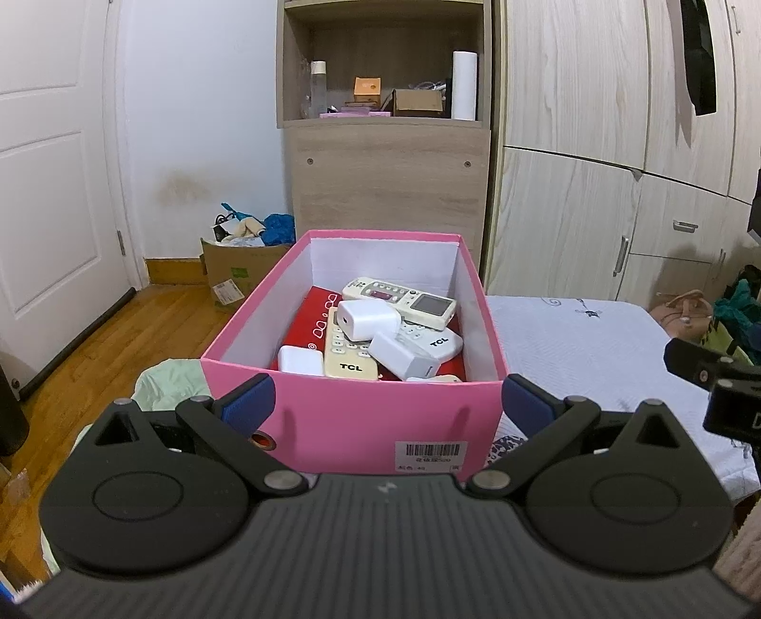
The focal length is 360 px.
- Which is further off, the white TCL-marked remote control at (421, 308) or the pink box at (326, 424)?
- The white TCL-marked remote control, it's more distant.
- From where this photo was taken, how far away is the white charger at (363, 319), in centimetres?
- Its depth is about 36.2 cm.
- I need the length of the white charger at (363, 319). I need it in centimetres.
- 6.8 cm.
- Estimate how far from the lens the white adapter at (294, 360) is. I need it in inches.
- Roughly 12.6 in.
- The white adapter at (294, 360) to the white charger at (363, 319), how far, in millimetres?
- Straight line: 82 mm.
